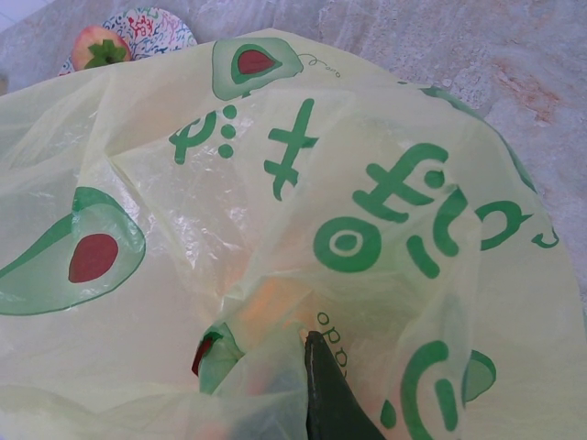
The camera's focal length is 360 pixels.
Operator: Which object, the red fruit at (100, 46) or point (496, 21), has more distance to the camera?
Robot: the red fruit at (100, 46)
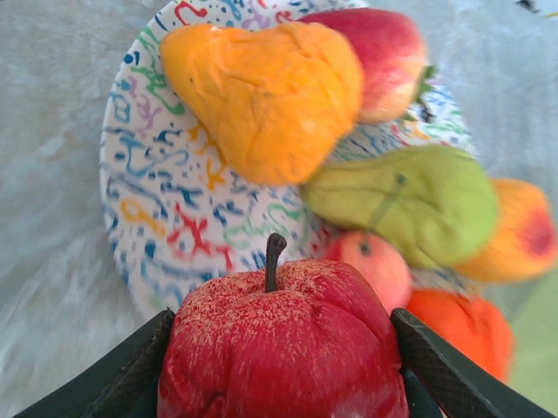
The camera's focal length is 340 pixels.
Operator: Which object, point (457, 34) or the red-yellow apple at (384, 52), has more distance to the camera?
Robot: point (457, 34)
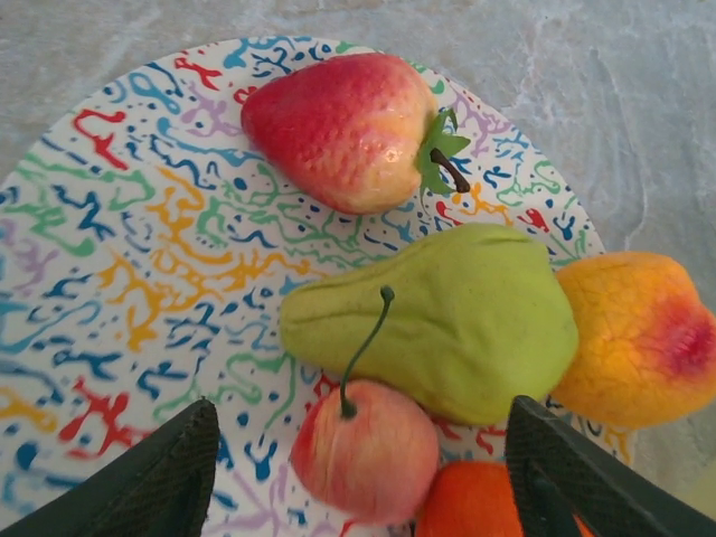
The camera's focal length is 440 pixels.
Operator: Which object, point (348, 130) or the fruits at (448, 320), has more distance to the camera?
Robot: point (348, 130)
